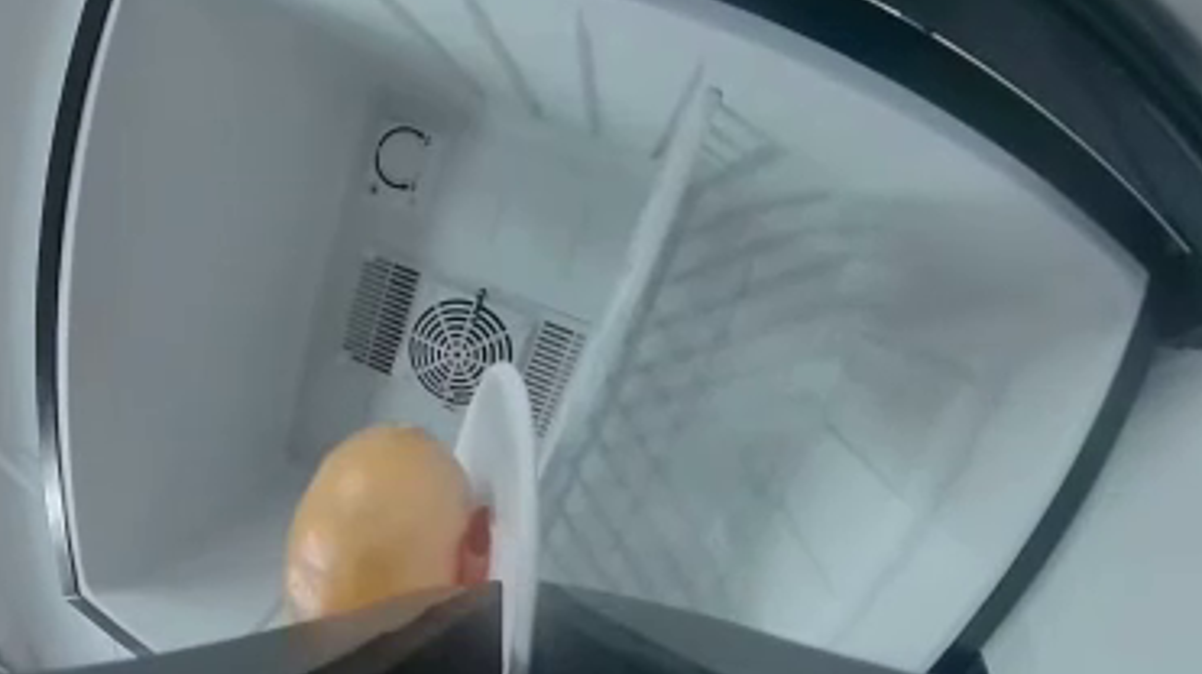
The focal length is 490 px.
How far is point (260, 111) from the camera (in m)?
0.243
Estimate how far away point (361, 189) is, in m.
0.319
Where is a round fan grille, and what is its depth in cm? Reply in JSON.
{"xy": [458, 335], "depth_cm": 32.7}
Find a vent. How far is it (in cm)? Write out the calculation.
Position in the image: (387, 286)
Opposite edges: (364, 365), (394, 262)
Span in the image = √((394 - 364)² + (365 - 262)²) = 107 px
Physical span ≈ 7.8 cm
Distance from the camera = focal length · physical span / span in the image = 490 · 7.8 / 107 = 35.7 cm
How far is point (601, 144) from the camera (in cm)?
28.8
